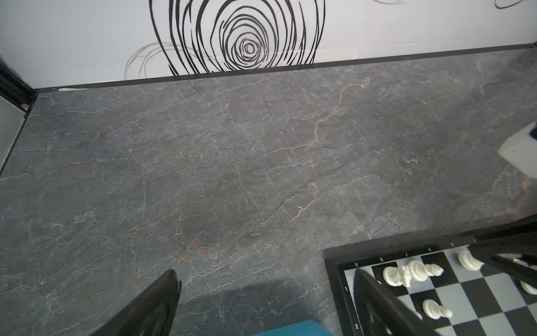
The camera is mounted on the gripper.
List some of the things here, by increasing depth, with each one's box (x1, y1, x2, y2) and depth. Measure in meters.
- white chess piece: [423, 299, 453, 319]; 0.195 m
- white chess piece: [383, 265, 412, 288]; 0.197 m
- white chess piece: [408, 260, 444, 282]; 0.205 m

